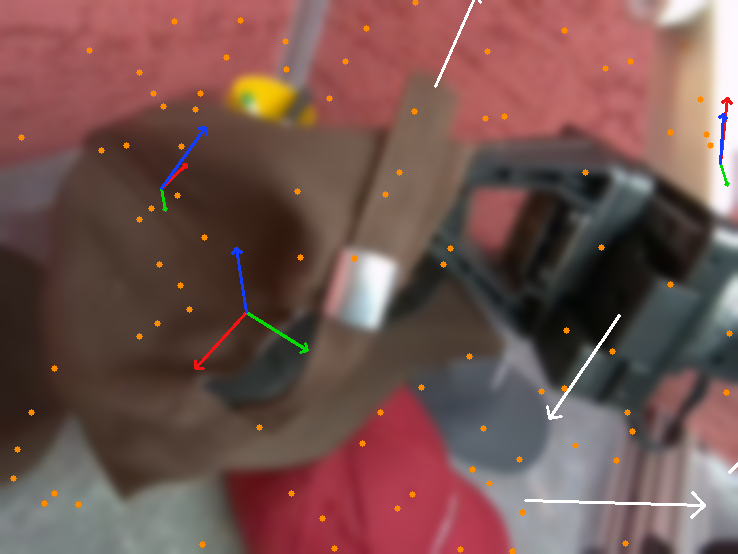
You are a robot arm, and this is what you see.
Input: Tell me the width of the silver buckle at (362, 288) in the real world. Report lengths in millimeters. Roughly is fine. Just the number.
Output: 18
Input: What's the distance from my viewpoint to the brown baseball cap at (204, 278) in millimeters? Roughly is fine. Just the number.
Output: 166
